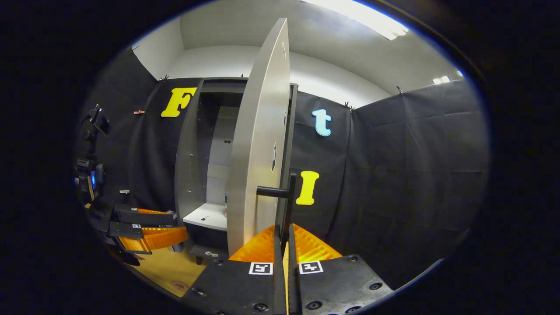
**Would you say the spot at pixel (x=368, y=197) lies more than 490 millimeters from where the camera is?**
yes

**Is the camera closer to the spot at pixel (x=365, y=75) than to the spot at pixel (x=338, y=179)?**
no

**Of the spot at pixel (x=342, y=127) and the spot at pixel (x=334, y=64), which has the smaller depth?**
It looks like the spot at pixel (x=342, y=127) is nearer.

